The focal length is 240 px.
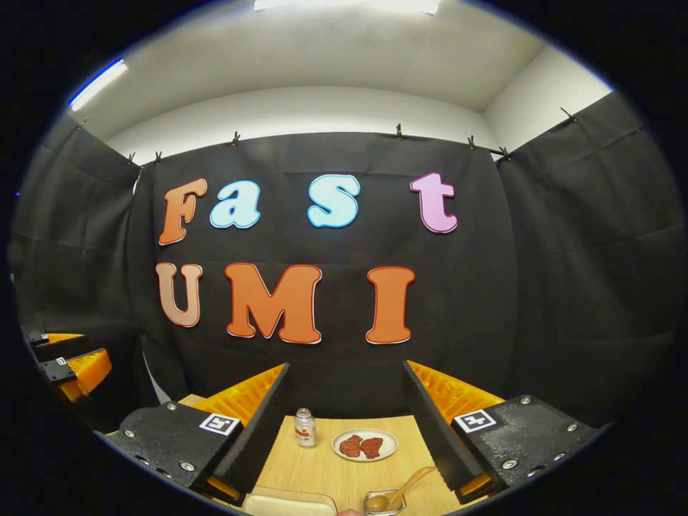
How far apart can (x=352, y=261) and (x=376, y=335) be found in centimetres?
28.8

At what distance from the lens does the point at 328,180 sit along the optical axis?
77.4 cm

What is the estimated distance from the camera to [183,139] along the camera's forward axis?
102.6cm

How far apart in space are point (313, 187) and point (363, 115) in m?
1.005

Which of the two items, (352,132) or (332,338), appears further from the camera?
(352,132)

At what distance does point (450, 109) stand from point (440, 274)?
175.5cm

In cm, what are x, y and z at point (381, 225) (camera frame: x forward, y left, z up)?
(76.0, -12.7, 12.5)

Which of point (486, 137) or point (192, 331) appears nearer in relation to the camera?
point (192, 331)

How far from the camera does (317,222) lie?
2.487ft

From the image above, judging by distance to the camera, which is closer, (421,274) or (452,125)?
(421,274)

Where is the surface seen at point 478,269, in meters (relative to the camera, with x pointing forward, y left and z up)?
(0.738, -0.491, -0.047)

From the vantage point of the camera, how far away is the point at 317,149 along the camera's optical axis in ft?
2.630

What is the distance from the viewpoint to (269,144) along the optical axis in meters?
0.807

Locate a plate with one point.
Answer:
[365, 444]

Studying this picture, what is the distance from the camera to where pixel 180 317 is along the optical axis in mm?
719

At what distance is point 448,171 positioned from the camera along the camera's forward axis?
0.791m

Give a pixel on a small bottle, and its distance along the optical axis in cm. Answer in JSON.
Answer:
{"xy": [304, 426], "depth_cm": 44.5}

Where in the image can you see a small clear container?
(383, 502)

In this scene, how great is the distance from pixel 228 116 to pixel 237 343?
1.539 m

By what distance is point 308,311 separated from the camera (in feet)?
2.382
